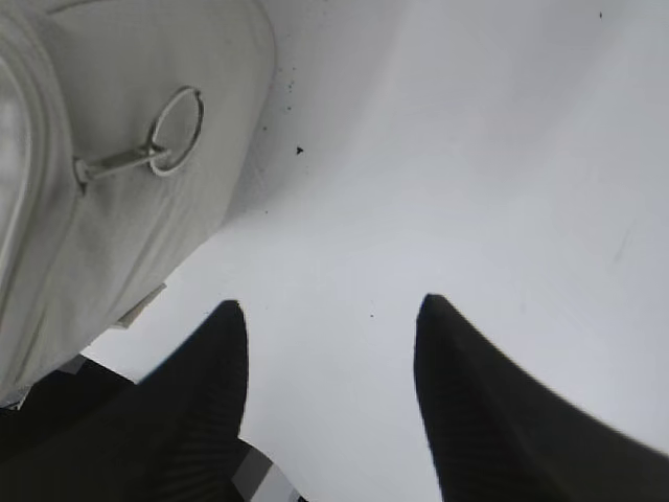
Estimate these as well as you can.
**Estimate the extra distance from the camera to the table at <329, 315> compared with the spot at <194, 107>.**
81 millimeters

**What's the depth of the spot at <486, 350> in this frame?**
92 millimeters

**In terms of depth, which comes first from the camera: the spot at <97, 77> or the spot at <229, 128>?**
The spot at <97, 77>

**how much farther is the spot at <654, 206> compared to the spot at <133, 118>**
44 millimeters

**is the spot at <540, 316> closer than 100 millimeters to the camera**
No

